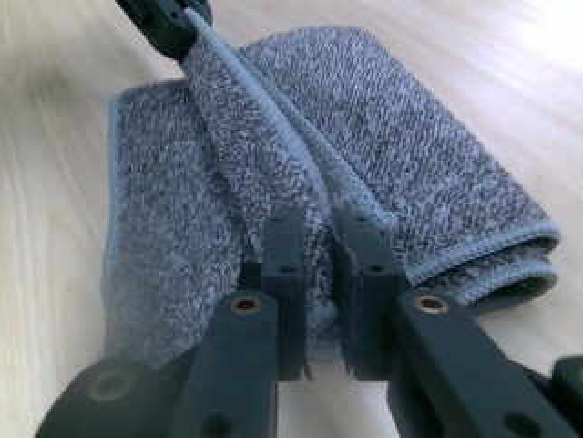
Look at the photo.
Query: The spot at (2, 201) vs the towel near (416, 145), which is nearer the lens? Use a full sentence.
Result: Of the spot at (2, 201) and the towel near (416, 145), nearest the camera position is the towel near (416, 145).
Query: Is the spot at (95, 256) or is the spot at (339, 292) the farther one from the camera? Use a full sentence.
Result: Measured from the camera, the farther of the spot at (95, 256) and the spot at (339, 292) is the spot at (95, 256).
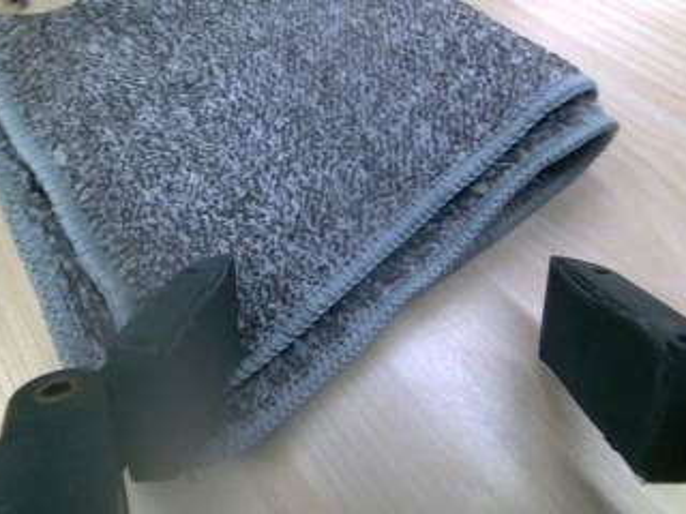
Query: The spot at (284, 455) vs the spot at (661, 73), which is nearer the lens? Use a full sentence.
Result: Of the spot at (284, 455) and the spot at (661, 73), nearest the camera position is the spot at (284, 455).
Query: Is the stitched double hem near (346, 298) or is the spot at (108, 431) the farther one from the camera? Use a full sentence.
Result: Measured from the camera, the farther of the stitched double hem near (346, 298) and the spot at (108, 431) is the stitched double hem near (346, 298).
